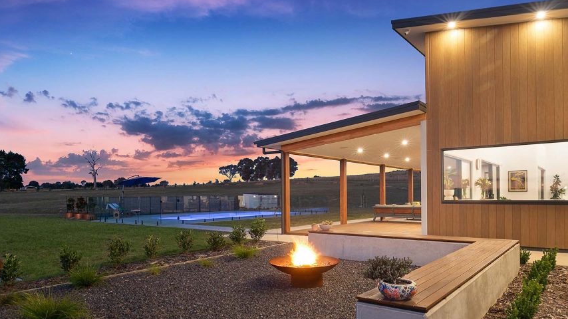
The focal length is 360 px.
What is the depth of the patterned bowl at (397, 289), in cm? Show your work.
Endpoints: (378, 290), (416, 287)
True size ~ 32.4 cm
Apparent size = sqrt((416 - 378)**2 + (290 - 287)**2) = 38 px
Depth = focal length * true size / apparent size = 360 * 32.4 / 38 = 306.9 cm
